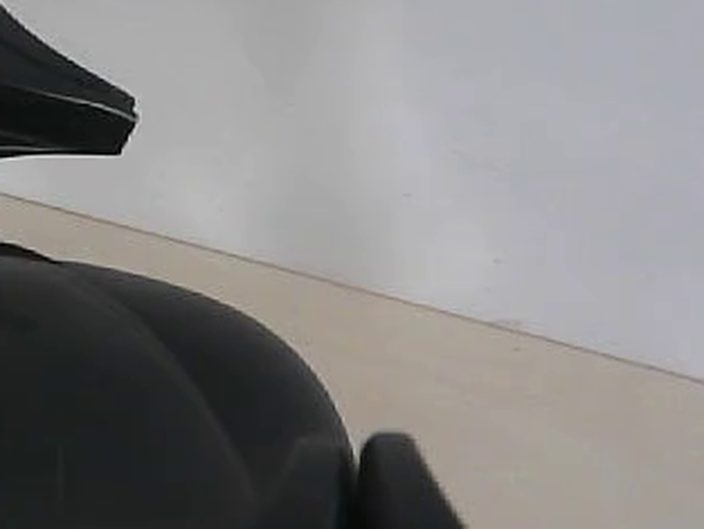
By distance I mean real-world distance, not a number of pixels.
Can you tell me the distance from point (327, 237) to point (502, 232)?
0.451 ft

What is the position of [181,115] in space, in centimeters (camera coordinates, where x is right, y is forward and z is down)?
(-11.8, 76.0, -10.2)

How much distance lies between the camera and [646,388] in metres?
0.752

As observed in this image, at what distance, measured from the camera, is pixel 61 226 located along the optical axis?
2.914 ft

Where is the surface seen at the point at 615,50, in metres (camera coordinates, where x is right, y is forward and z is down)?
(0.141, 0.588, -0.114)

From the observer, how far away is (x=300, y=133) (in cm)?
72.8

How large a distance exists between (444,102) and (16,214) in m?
0.407

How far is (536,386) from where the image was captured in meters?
0.759

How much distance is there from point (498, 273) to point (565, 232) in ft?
0.227

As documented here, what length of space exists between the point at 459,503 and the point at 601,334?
15.4 cm

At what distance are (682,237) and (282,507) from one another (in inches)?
23.81

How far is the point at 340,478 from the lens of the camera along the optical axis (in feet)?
0.344

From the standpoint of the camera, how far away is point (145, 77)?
746mm

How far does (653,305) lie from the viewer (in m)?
0.717

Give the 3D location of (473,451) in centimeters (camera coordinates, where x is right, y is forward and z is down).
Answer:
(7.9, 72.8, 12.2)

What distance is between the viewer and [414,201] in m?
0.732

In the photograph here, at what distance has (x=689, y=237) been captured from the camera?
66.4cm

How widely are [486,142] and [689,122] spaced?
12.2 cm
